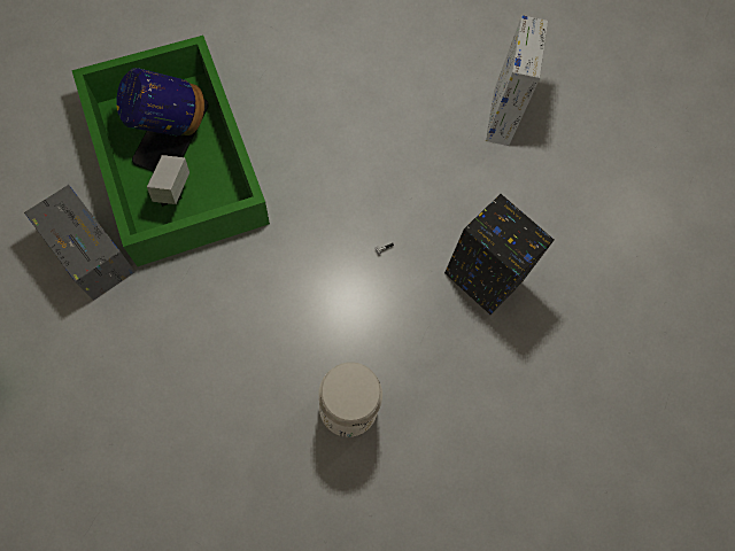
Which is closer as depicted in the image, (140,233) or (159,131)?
(140,233)

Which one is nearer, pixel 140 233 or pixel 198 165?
pixel 140 233

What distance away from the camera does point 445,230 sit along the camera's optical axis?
1.059 metres

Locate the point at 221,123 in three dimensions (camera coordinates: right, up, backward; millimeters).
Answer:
(-230, 239, -1101)

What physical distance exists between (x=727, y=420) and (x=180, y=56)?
3.155ft

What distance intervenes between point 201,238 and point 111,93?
29.3 centimetres

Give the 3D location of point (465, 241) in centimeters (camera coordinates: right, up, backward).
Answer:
(12.7, 4.4, -90.6)

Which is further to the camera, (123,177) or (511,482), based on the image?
(123,177)

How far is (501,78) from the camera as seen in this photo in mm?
1078

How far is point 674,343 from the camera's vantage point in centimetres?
101.5

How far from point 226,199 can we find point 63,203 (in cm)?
22.6

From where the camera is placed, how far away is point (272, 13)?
1.184m

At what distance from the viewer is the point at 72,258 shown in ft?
3.049

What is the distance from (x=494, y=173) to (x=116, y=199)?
563mm

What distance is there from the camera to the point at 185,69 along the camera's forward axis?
1.106 meters

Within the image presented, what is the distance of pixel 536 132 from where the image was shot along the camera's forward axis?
3.701 ft

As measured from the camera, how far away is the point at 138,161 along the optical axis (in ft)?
3.480
